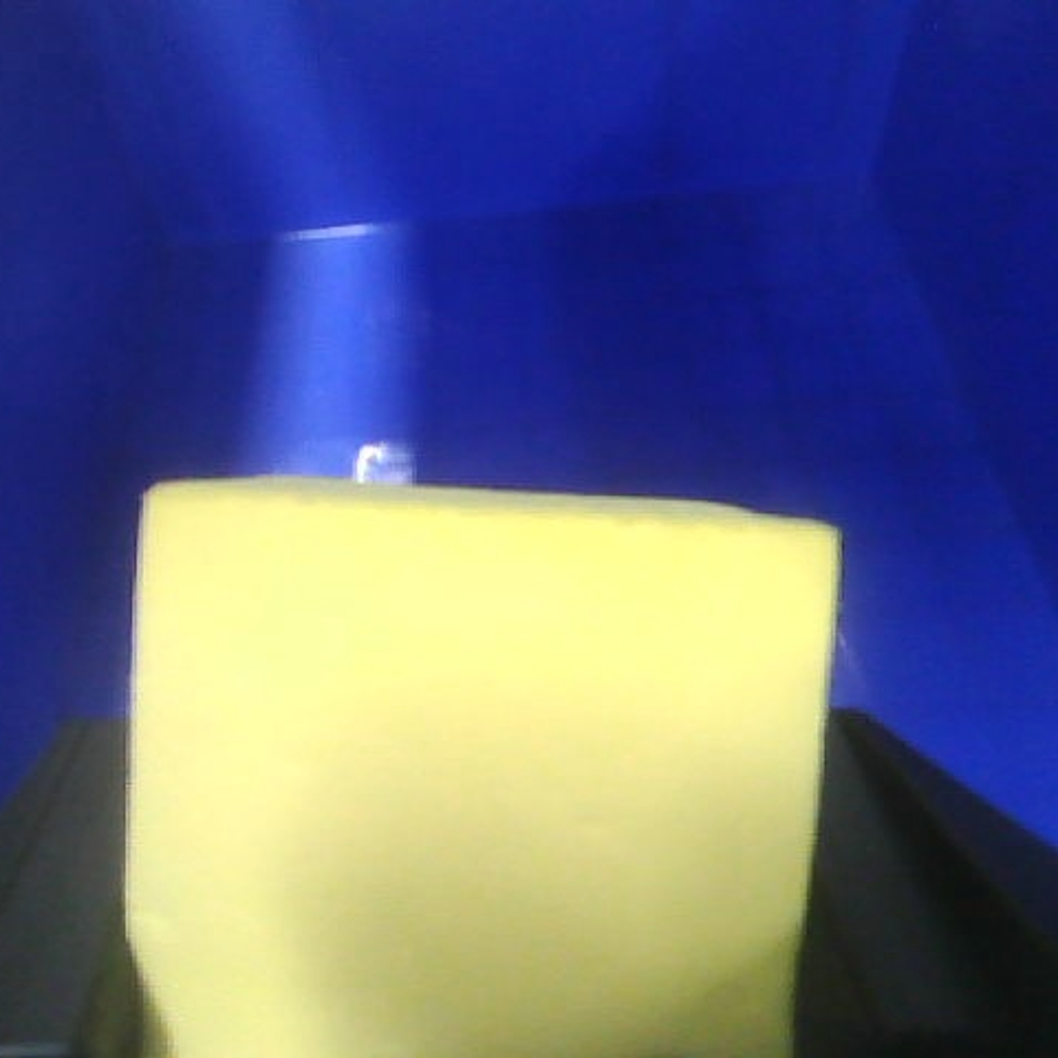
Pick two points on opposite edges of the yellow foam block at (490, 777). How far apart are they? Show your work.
Actual span ≈ 5.4 cm
Edge pixels: (133, 764), (816, 790)
Span in pixels = √((816 - 133)² + (790 - 764)²) = 683 px
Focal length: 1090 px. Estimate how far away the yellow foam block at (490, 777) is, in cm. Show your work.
Distance from the camera = focal length · actual span / span in pixels = 1090 · 5.4 / 683 = 8.6 cm
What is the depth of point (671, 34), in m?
0.42
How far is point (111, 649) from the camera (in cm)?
35.2
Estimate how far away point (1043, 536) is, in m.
0.34
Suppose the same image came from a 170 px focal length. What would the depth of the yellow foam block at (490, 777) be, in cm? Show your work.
Distance from the camera = focal length · actual span / span in pixels = 170 · 5.4 / 683 = 1.3 cm
